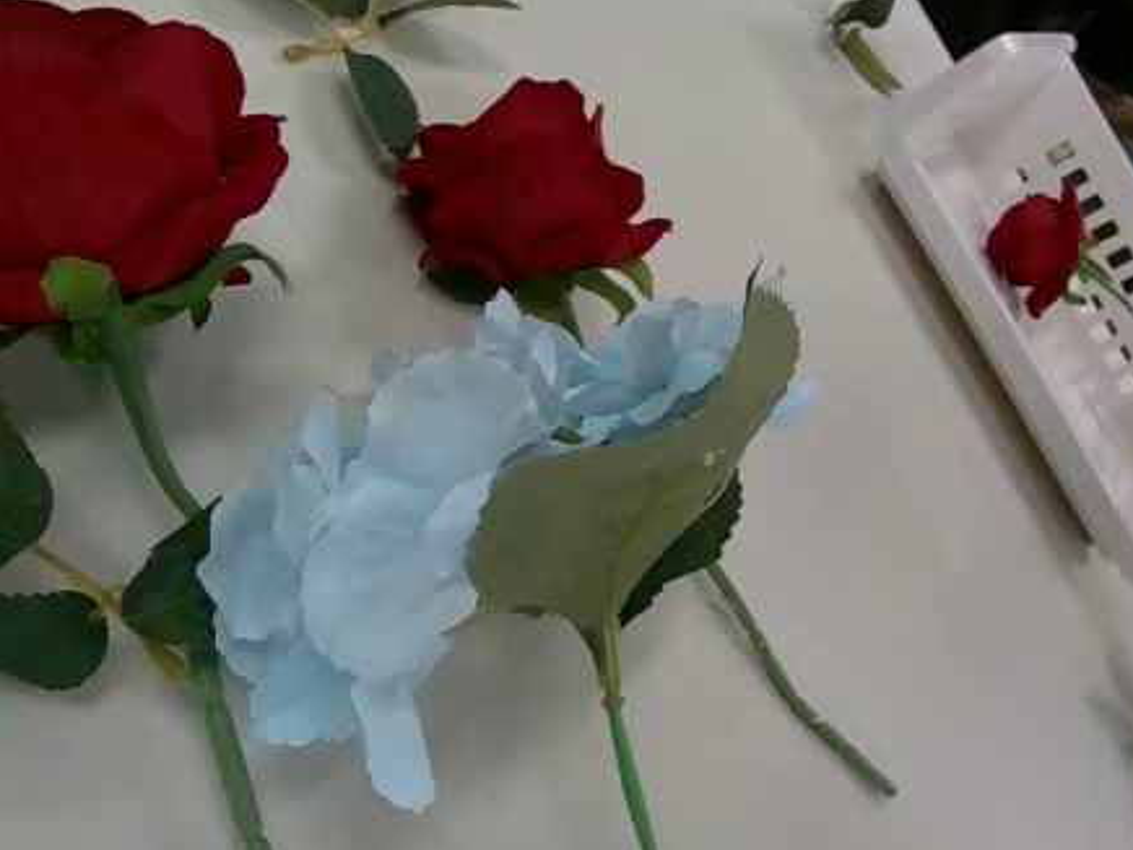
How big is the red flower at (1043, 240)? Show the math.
Actual size: about 6.6 cm
Endpoints: (1015, 207), (1073, 277)
Size in pixels = sqrt((1073 - 1015)^2 + (277 - 207)^2) = 91 px
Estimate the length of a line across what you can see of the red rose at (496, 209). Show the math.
Actual size: about 6.5 cm
Endpoints: (427, 243), (606, 156)
Size in pixels = sqrt((606 - 427)^2 + (243 - 156)^2) = 199 px
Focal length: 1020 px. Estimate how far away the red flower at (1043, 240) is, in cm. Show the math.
Depth = focal length * actual size / size in pixels = 1020 * 6.6 / 91 = 74.0 cm
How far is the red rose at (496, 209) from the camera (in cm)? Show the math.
Depth = focal length * actual size / size in pixels = 1020 * 6.5 / 199 = 33.3 cm
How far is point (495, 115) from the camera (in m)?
0.32
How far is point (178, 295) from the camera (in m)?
0.22
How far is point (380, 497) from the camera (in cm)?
19.4
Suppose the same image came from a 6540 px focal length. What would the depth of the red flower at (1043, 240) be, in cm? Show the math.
Depth = focal length * actual size / size in pixels = 6540 * 6.6 / 91 = 474.3 cm
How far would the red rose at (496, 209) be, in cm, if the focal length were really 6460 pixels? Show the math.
Depth = focal length * actual size / size in pixels = 6460 * 6.5 / 199 = 211.0 cm
